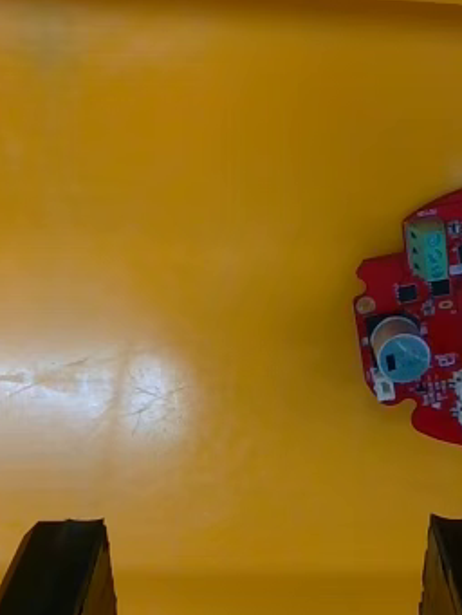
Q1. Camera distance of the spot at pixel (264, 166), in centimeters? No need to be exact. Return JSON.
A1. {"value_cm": 21}

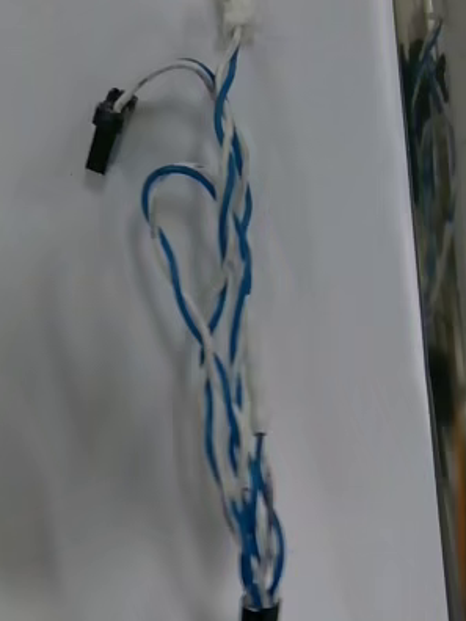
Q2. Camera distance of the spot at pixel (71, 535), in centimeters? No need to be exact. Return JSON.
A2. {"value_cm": 11}

